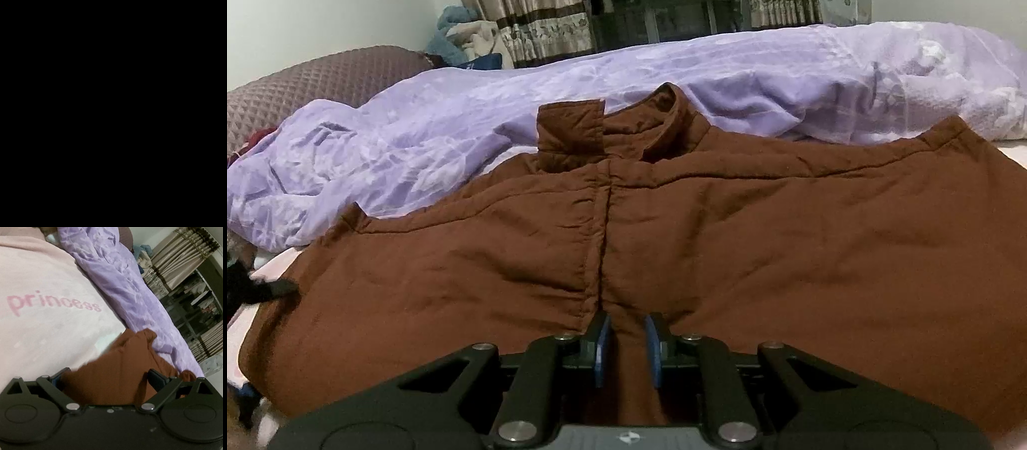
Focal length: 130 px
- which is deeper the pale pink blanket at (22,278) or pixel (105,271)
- Pixel (105,271).
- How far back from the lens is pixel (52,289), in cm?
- 23 cm.
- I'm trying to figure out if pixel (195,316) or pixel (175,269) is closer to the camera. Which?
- Pixel (175,269).
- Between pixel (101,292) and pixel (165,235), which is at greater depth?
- Pixel (165,235).
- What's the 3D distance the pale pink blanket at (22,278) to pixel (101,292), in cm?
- 26 cm.
